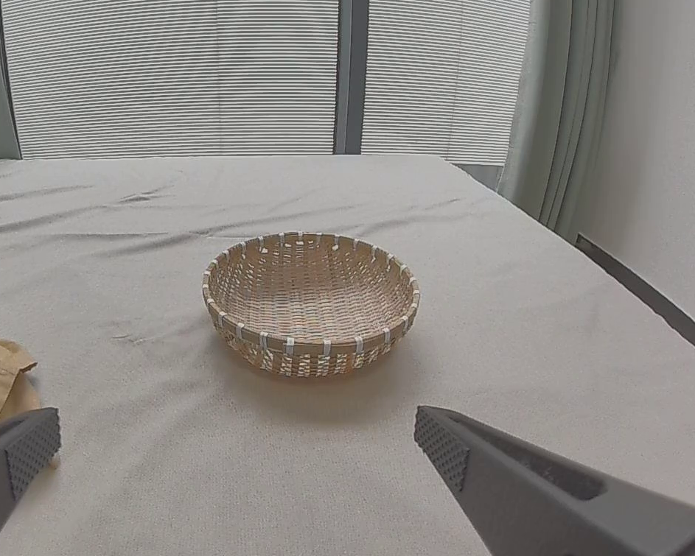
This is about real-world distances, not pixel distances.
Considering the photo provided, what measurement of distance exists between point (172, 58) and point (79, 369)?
49.63 inches

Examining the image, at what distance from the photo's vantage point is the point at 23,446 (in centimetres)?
6.5

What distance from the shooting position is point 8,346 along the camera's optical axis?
347 millimetres

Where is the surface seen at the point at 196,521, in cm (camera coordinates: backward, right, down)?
(-28.6, -11.5, 21.4)

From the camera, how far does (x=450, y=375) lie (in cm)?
47.8

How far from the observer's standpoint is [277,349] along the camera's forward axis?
393 millimetres

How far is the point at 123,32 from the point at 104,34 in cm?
7.9

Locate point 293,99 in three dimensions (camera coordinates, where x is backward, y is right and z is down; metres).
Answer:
(-1.378, -0.184, -0.690)

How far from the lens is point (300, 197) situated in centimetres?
95.3

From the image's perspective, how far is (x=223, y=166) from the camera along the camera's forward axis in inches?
45.04

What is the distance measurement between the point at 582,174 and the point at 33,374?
1846mm

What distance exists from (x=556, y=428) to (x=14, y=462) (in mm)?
493

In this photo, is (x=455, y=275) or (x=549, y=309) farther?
(x=455, y=275)

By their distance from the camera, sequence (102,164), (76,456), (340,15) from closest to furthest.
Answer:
(76,456) < (102,164) < (340,15)

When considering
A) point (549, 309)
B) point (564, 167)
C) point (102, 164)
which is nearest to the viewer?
point (549, 309)

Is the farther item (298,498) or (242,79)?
(242,79)

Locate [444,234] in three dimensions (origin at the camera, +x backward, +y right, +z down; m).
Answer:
(-0.843, 0.210, -0.090)

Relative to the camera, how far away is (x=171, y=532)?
0.893ft

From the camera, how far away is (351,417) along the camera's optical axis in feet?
1.34

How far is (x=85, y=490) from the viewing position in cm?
27.8

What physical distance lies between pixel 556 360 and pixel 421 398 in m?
0.22

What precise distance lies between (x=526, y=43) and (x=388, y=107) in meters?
0.62

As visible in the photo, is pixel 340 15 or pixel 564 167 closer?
pixel 340 15
